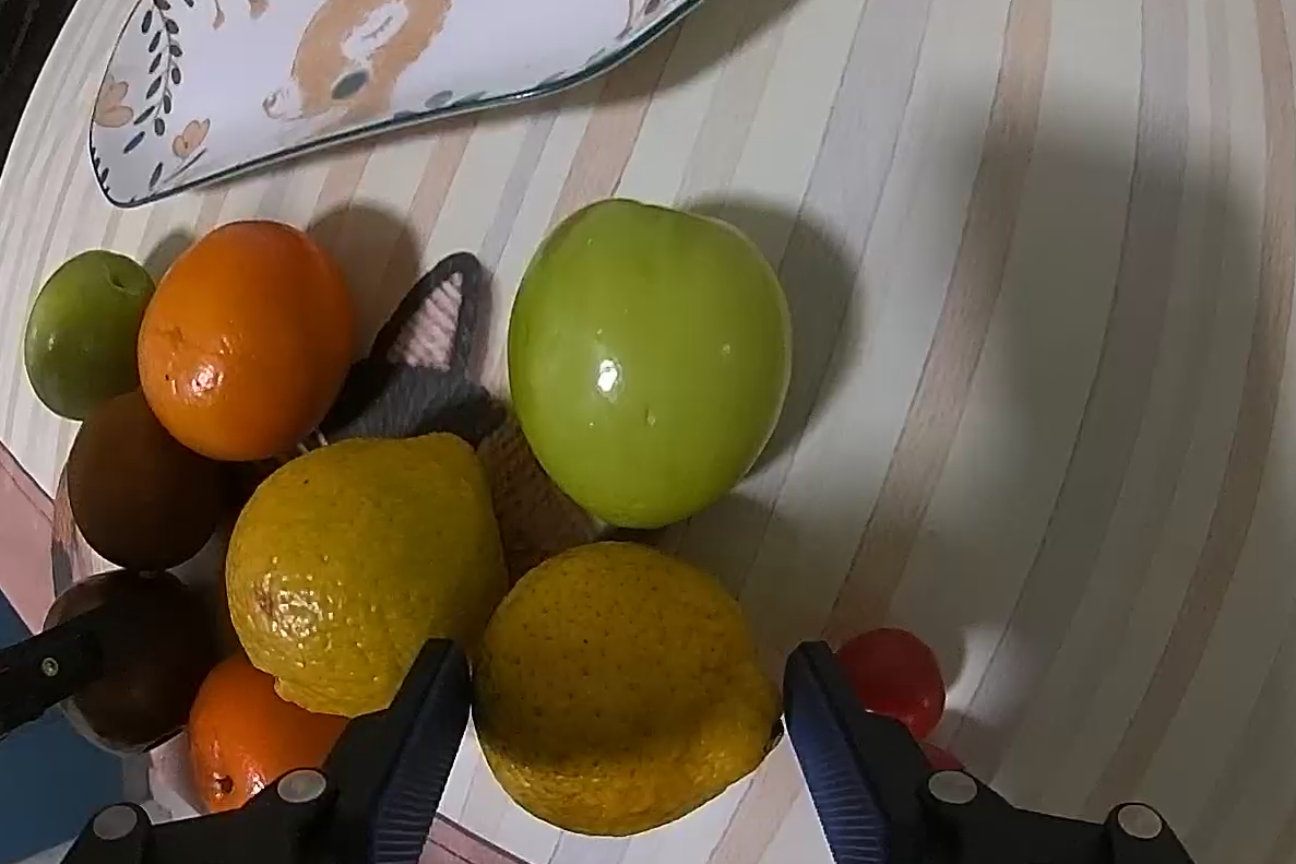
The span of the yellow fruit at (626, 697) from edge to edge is 5.1 cm.
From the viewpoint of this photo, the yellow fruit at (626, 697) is 10.4 cm away.
